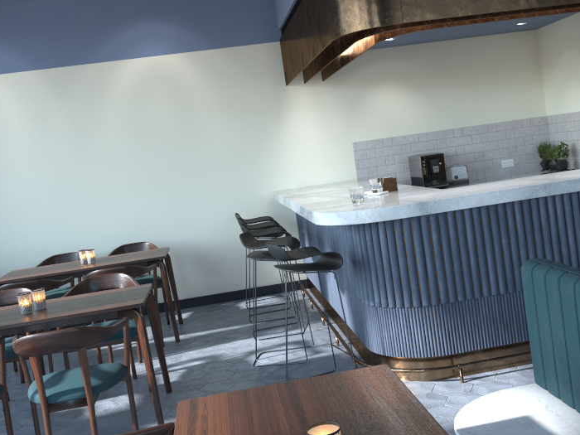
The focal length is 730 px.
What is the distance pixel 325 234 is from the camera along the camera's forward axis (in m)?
5.96

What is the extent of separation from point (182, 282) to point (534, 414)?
560 centimetres

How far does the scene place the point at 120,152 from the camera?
771 cm

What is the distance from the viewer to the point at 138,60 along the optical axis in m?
7.66

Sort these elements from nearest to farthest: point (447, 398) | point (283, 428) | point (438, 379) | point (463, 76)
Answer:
point (283, 428) → point (447, 398) → point (438, 379) → point (463, 76)

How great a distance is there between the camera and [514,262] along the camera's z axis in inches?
176

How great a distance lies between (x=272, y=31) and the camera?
7.78m

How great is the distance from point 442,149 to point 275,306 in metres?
2.58

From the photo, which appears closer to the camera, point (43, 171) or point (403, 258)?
point (403, 258)

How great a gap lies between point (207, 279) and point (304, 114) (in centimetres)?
205

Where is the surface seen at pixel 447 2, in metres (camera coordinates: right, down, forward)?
(0.99, -1.35, 4.53)

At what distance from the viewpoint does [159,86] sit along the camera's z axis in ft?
25.3

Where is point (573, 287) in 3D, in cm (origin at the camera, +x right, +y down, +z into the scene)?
(97, 24, 250)

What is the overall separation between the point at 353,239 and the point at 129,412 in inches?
70.8

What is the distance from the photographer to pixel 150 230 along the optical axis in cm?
780

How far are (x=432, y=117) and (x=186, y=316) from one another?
3.40 meters

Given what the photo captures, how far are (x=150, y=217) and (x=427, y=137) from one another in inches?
123

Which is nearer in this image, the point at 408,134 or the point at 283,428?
the point at 283,428

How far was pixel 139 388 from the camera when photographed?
5.27 meters

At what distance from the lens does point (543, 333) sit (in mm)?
2792

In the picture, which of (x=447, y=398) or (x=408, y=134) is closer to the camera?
(x=447, y=398)

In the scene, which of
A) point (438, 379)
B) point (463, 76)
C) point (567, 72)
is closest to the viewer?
point (438, 379)

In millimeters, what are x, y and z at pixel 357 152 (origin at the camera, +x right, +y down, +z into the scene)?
(738, -707, 7982)
